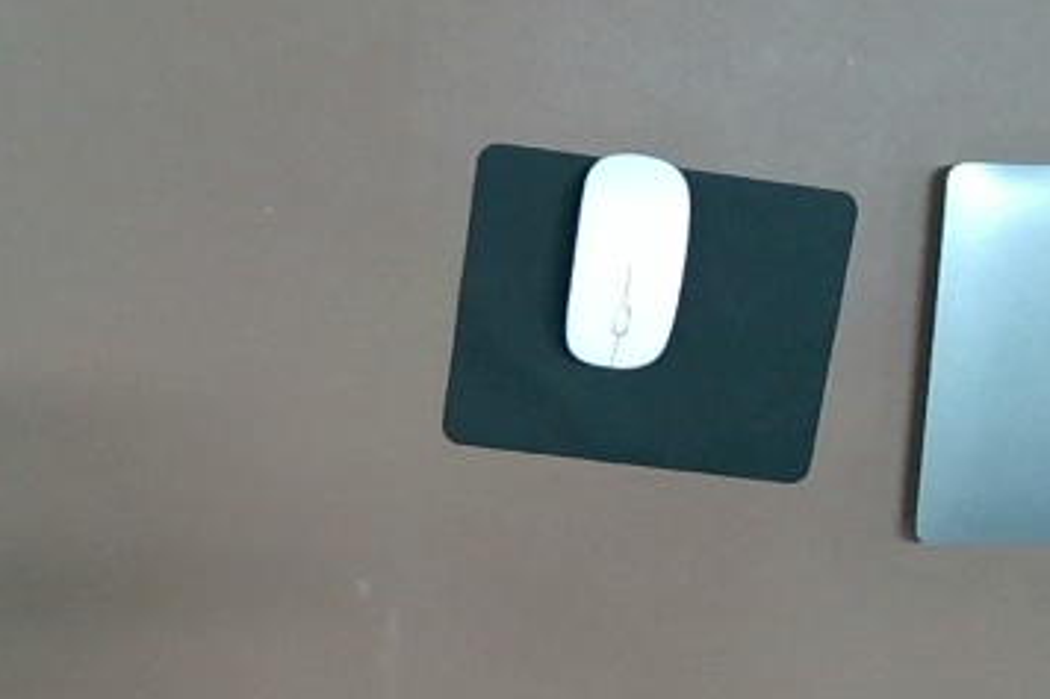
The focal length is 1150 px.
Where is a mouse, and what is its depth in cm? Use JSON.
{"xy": [632, 222], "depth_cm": 59.7}
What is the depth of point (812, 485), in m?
0.642
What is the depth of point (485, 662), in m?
0.652
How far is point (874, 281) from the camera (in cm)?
62.3
